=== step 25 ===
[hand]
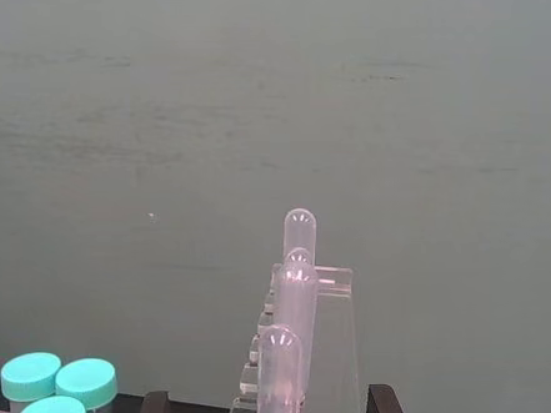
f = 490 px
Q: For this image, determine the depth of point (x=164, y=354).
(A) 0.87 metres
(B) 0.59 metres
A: (A)
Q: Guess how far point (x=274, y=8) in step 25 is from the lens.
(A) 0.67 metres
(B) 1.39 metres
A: (A)
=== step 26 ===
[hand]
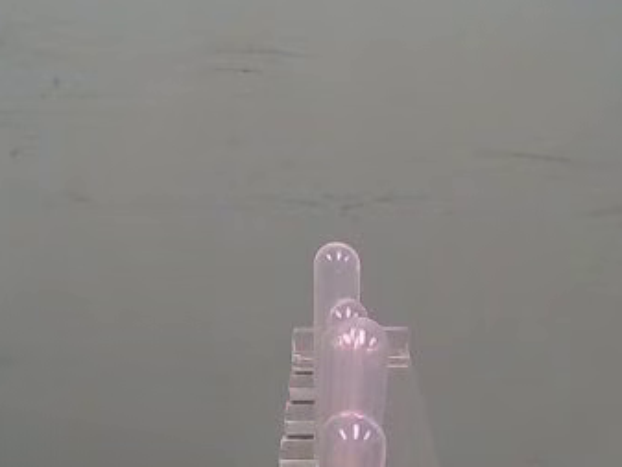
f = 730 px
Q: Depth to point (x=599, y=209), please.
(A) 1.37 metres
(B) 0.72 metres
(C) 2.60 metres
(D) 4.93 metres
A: (B)
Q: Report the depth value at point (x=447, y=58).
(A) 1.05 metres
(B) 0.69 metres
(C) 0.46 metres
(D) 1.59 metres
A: (B)
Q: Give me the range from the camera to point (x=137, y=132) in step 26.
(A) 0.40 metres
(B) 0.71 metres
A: (B)
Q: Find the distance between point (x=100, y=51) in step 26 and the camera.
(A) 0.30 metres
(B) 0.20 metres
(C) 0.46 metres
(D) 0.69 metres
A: (D)
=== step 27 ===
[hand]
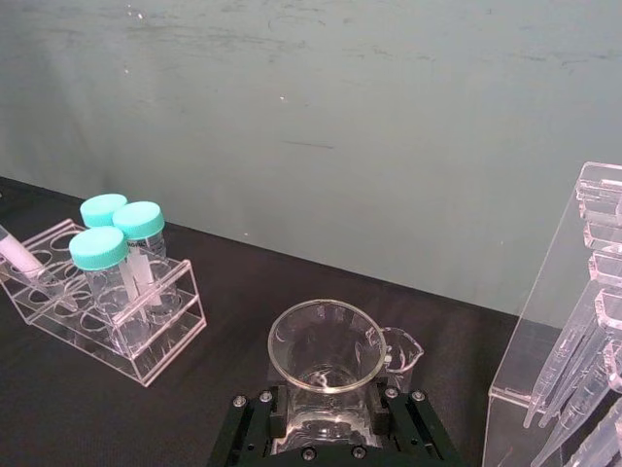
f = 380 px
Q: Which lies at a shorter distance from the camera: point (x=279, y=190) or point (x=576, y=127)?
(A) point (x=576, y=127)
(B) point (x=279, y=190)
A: (A)
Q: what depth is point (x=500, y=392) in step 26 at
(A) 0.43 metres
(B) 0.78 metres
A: (B)
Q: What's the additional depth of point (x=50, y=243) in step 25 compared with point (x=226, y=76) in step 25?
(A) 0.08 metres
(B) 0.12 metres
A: (B)
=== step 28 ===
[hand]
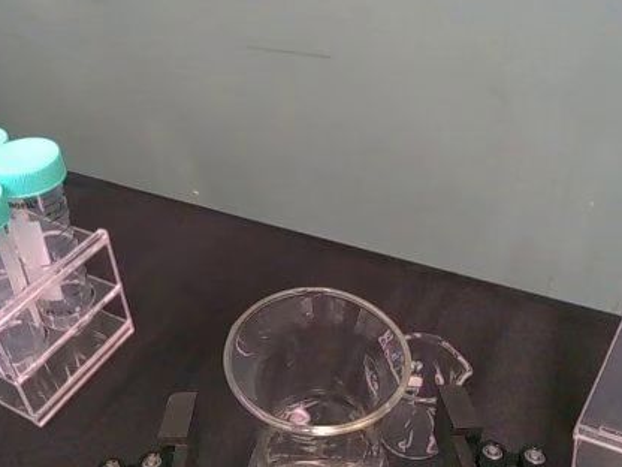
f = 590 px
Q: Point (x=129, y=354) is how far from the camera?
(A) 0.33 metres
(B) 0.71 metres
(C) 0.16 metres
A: (A)
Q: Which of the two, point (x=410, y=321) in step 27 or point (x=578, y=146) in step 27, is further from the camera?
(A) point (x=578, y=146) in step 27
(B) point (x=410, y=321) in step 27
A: (A)
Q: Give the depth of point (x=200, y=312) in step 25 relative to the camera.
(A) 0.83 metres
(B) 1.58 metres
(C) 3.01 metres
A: (A)
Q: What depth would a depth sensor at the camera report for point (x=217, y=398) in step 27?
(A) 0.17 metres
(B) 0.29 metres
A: (B)
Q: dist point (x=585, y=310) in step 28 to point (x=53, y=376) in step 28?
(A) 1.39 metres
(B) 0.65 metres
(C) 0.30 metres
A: (C)
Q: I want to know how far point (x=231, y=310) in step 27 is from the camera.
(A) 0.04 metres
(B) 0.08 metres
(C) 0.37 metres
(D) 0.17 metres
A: (C)
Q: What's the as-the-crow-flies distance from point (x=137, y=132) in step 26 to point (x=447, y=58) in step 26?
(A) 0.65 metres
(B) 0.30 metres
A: (B)
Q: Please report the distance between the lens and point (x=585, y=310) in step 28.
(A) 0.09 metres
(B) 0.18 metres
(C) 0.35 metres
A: (C)
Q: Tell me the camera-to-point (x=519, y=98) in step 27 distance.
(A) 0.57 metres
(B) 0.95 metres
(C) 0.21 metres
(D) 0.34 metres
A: (A)
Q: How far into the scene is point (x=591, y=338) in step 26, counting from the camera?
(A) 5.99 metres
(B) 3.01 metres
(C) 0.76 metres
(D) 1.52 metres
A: (C)
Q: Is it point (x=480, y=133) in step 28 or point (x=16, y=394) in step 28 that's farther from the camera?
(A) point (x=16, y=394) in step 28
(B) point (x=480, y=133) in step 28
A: (B)
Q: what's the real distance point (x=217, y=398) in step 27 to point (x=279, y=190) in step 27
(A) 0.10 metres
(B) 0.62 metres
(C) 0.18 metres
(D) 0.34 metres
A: (B)
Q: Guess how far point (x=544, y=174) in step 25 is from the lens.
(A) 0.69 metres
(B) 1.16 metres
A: (A)
